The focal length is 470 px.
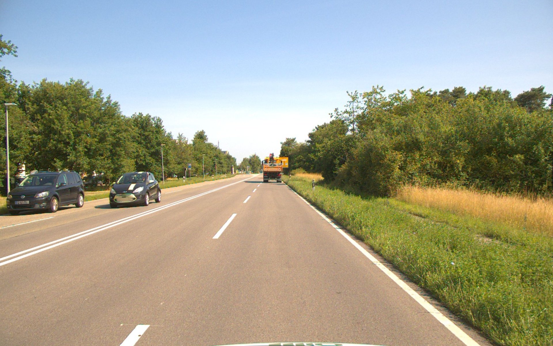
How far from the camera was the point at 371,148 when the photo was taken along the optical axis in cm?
3173

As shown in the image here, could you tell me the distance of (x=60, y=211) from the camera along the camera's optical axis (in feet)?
65.9

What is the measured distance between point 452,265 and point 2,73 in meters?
32.9

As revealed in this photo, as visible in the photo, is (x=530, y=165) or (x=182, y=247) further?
(x=530, y=165)

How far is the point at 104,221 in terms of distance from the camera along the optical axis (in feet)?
47.2

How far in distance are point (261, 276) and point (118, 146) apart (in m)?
43.5

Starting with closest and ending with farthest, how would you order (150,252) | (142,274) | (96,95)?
(142,274) → (150,252) → (96,95)

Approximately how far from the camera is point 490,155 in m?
24.2

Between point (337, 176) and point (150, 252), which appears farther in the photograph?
point (337, 176)

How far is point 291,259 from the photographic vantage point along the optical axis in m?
8.15

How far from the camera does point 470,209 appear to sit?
15.3 m

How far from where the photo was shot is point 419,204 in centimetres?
1948

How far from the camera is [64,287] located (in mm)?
6152

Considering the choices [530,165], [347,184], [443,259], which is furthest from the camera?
[347,184]

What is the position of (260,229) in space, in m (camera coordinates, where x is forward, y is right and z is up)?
(12.18, -0.55, -1.48)

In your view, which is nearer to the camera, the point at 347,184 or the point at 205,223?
the point at 205,223

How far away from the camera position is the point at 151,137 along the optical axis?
71386 mm

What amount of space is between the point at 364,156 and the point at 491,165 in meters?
10.5

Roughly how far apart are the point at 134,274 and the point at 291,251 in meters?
3.14

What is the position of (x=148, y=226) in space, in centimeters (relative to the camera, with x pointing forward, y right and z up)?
(1270, -363, -146)

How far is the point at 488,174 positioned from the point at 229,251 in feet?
61.8

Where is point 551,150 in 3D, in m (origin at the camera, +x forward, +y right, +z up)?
(22.82, 13.28, 0.90)

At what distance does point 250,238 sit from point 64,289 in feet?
16.6
